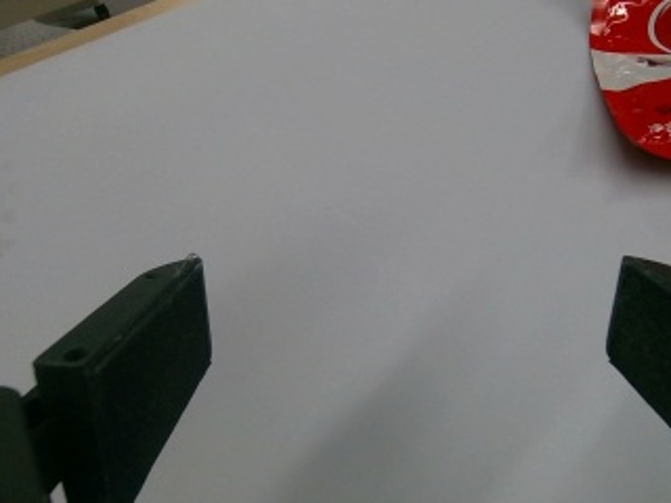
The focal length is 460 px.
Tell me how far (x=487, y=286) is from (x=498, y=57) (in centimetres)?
17.8

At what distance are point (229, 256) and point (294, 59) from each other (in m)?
0.170

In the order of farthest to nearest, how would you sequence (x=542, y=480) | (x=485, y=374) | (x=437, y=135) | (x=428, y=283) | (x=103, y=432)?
(x=437, y=135) > (x=428, y=283) > (x=485, y=374) > (x=542, y=480) > (x=103, y=432)

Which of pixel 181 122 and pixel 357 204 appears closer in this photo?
pixel 357 204

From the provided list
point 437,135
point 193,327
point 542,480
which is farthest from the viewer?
point 437,135

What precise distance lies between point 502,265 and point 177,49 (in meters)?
0.285

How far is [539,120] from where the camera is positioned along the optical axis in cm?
23.9

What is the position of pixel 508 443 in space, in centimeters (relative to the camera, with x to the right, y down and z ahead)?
(5.5, 6.1, 14.1)

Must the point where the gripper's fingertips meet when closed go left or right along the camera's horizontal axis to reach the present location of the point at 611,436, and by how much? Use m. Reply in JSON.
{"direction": "right", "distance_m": 0.071}

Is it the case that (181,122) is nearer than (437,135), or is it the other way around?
(437,135)

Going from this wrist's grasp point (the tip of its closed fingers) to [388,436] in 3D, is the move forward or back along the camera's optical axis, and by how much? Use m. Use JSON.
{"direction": "forward", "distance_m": 0.035}

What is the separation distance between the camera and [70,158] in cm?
26.7

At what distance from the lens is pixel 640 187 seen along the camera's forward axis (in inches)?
7.90

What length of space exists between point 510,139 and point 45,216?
0.792 ft

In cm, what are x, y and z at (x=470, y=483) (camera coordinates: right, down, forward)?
(4.1, 7.0, 13.6)

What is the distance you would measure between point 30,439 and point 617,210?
21.6 centimetres

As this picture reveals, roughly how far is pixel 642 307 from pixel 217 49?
32.7 centimetres

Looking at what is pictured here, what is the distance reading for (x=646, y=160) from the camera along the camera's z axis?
0.211 metres

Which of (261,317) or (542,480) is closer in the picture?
(542,480)

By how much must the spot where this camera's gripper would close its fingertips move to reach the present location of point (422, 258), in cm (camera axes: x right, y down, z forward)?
(2.1, -0.4, 7.8)

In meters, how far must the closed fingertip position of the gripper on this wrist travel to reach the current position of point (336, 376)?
0.064

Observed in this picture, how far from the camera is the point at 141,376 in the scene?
7.2cm

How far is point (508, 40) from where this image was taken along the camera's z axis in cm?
29.5

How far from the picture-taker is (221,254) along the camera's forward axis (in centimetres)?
20.7

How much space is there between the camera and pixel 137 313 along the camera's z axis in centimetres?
7.4

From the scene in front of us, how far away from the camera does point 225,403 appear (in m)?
0.162

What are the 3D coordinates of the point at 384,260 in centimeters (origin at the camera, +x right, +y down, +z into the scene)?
(2.1, 0.4, 19.3)
